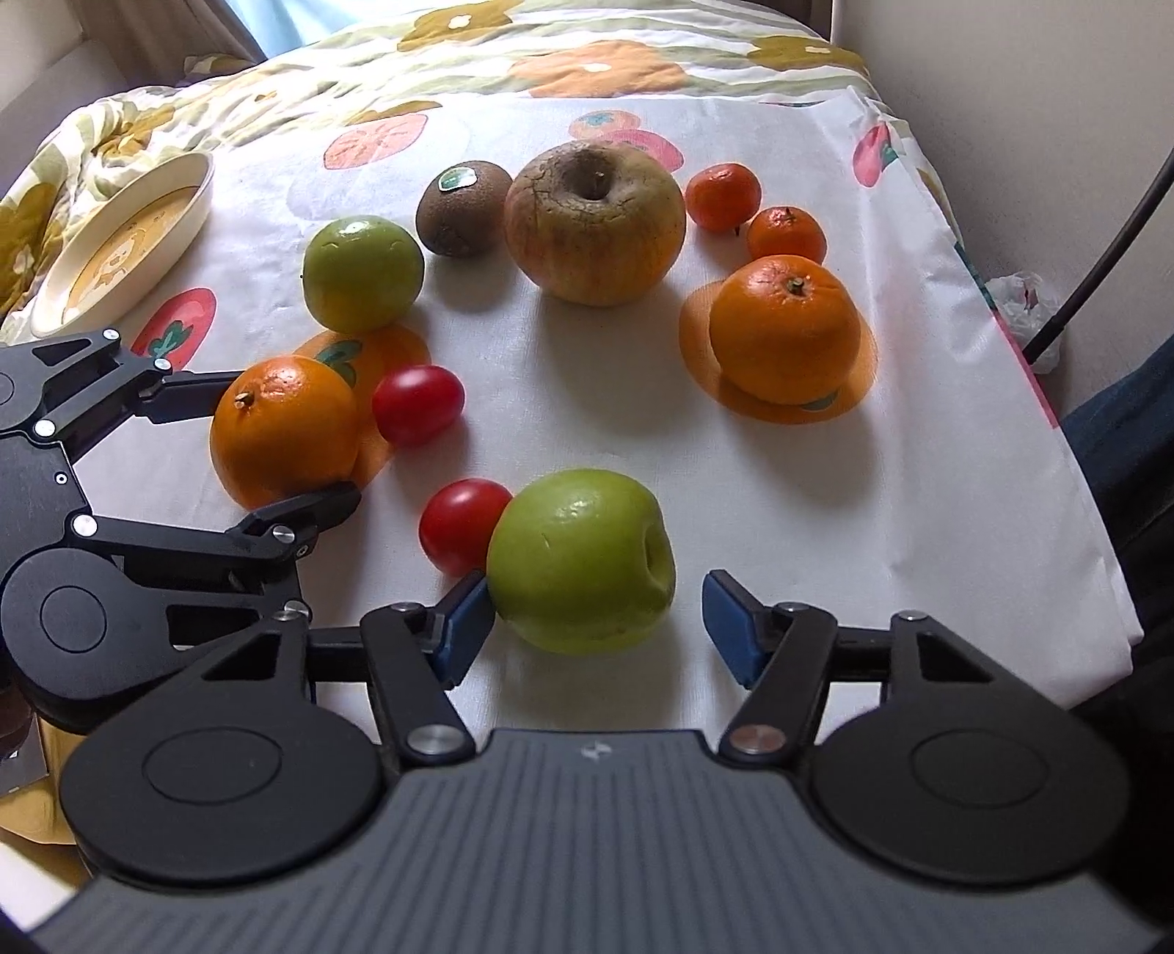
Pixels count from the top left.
**If the robot must leave behind whichever item appears nearer the top of the photo, which of the brown apple @ (593,213) or the green apple @ (580,571) does it take?**
the green apple

**If the photo were read like a map with north at the top, which of the brown apple @ (593,213) or the green apple @ (580,571) would be further north?**
the brown apple

